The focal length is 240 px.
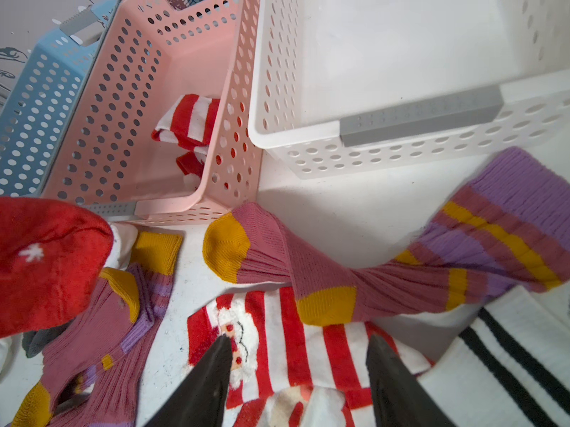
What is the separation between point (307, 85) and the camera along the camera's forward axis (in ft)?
0.87

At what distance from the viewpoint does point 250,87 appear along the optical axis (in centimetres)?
23.1

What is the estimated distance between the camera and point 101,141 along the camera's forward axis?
0.31m

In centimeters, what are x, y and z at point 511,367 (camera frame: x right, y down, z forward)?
(13.7, 8.7, 13.8)

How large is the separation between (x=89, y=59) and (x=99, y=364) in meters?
0.47

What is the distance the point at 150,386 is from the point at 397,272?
249mm

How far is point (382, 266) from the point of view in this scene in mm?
172

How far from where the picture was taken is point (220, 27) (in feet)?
1.12

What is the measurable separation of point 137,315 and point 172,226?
0.09m

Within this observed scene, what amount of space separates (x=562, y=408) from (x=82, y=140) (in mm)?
455

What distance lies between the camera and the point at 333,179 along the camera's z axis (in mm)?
225

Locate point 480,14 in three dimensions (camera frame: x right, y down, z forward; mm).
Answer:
(181, -172, 210)

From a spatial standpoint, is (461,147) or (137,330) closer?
(461,147)

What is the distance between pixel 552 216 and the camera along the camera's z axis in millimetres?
145

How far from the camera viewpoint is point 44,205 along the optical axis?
131 millimetres

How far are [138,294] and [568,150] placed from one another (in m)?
0.38

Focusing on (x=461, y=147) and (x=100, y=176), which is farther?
(x=100, y=176)

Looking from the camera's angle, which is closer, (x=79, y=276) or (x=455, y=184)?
(x=79, y=276)

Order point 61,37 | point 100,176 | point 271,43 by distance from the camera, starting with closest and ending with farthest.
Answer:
point 271,43
point 100,176
point 61,37

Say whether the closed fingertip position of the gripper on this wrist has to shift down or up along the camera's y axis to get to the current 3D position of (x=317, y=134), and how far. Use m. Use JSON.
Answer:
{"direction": "up", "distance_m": 0.095}

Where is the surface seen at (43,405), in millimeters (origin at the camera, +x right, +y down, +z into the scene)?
(-238, 178, 252)

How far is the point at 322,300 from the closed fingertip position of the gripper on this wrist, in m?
0.07

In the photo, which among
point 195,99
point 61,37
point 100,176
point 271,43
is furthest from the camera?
point 61,37

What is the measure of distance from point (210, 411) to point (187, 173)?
0.23 m

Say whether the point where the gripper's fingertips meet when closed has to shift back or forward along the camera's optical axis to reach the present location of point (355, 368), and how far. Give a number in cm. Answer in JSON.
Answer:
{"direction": "forward", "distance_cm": 6.1}

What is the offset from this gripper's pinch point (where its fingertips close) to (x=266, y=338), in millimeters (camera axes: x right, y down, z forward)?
(-19, 39, 90)

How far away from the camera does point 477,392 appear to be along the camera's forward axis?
0.14 m
